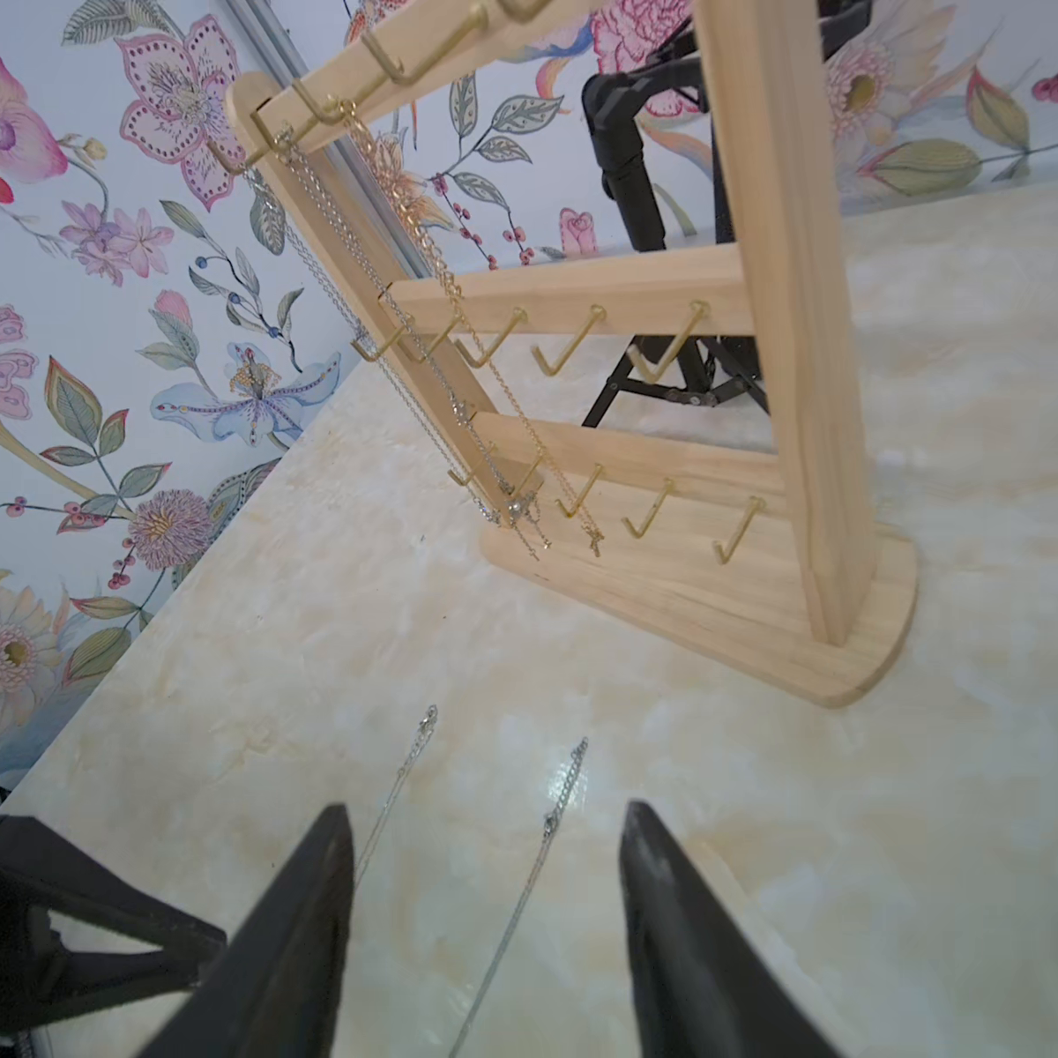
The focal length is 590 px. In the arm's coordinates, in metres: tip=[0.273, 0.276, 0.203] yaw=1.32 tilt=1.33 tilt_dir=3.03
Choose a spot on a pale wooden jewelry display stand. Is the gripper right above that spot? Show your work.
Pale wooden jewelry display stand: pixel (784, 367)
Spot straight below the gripper: (754, 1044)
Offset right in the image ≈ 0.082 m
Offset up in the image ≈ 0.118 m
Image right, in the arm's axes = (cos(yaw), sin(yaw)) = (cos(1.32), sin(1.32)) = (0.248, 0.969)
Image up, in the arm's axes = (-sin(yaw), cos(yaw)) = (-0.969, 0.248)
Move = offset right × image right + offset up × image up = 0.082 × (0.248, 0.969) + 0.118 × (-0.969, 0.248) = (-0.094, 0.109) m
Goal = tip + move = (0.273, 0.276) + (-0.094, 0.109) = (0.179, 0.385) m
Distance to move = √((-0.094)² + 0.109²) = 0.144 m
Lined up (within 0.02 m)? 0.144 ≥ 0.02, so no
